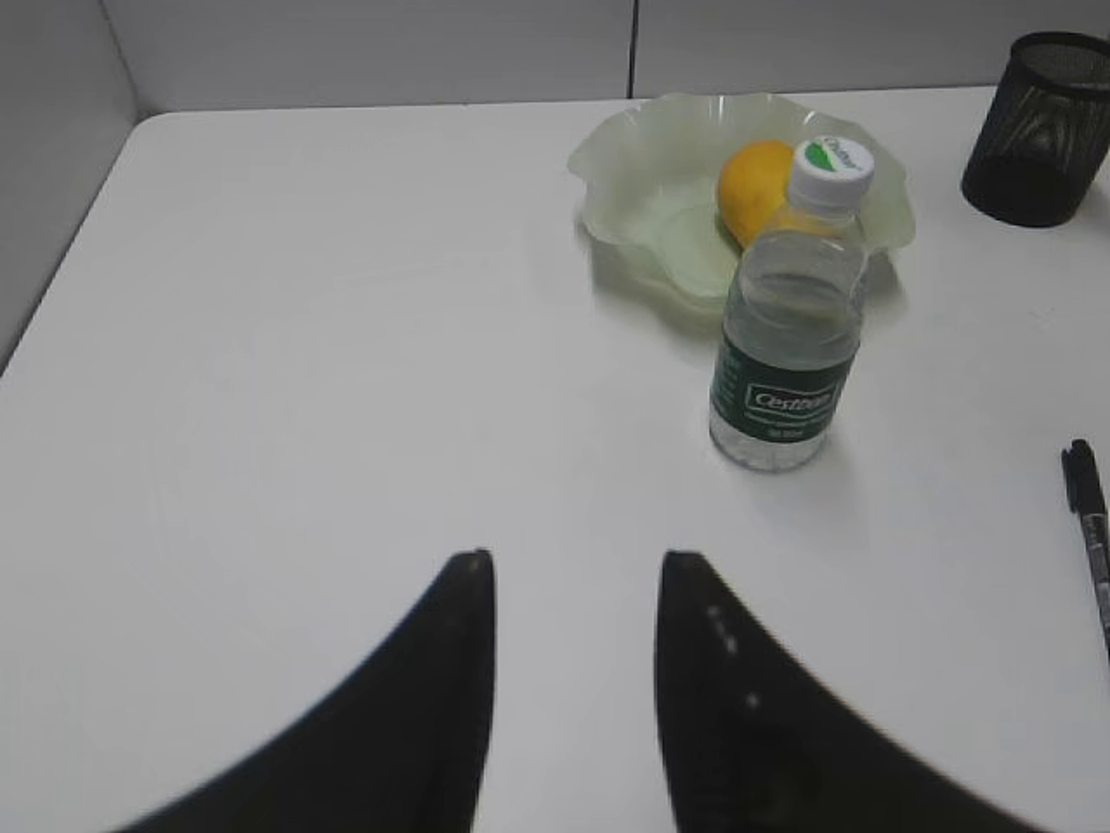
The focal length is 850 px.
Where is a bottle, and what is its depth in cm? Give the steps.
Pixel: (795, 294)
Edge pixels: (731, 292), (861, 314)
Apparent span = sqrt((861 - 731)^2 + (314 - 292)^2) = 132 px
True span ≈ 5.7 cm
Depth = focal length * true span / apparent span = 850 * 5.7 / 132 = 36.7 cm
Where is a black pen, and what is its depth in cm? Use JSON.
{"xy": [1081, 472], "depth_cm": 43.2}
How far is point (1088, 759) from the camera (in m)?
0.343
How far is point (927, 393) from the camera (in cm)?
47.8
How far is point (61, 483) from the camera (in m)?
0.435
